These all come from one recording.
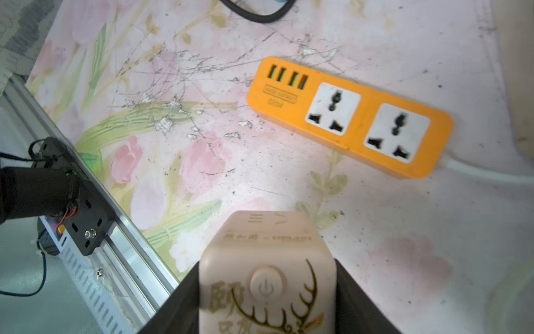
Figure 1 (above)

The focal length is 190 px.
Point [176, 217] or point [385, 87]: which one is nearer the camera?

point [385, 87]

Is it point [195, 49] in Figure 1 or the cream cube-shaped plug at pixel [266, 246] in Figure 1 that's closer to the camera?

cream cube-shaped plug at pixel [266, 246] in Figure 1

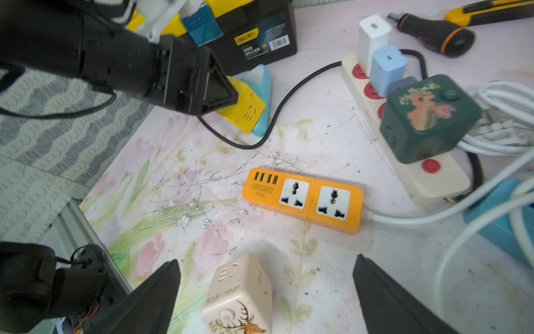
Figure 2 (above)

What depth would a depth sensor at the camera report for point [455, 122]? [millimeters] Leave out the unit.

160

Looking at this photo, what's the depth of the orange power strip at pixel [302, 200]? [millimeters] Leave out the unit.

241

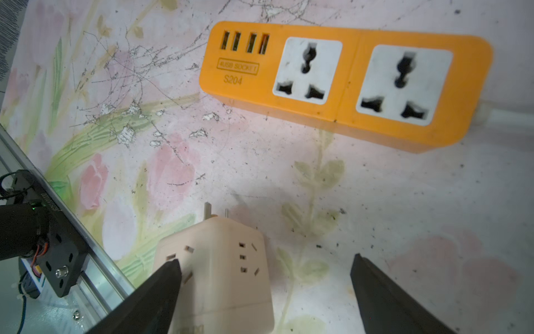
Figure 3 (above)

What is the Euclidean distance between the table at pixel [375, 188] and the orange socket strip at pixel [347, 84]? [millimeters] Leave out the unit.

65

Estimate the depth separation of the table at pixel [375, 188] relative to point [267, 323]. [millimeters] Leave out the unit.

20

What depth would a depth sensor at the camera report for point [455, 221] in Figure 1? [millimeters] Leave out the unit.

150

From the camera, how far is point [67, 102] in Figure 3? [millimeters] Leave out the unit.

266

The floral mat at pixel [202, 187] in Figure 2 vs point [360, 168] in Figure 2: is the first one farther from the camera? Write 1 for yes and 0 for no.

1

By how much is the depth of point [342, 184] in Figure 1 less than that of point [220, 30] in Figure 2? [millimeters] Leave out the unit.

195

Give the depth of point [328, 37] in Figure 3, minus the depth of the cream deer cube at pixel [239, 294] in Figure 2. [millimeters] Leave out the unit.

-67

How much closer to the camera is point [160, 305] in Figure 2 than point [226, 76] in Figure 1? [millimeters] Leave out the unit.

146

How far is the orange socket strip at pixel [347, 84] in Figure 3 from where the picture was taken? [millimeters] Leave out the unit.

103

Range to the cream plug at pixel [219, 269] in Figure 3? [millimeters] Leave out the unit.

90

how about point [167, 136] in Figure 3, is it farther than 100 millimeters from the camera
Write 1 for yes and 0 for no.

1

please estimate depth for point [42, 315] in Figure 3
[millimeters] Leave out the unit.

251

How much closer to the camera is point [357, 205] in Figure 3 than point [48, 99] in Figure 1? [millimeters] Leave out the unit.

212

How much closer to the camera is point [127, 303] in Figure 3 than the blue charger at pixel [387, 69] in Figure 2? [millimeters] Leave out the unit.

165

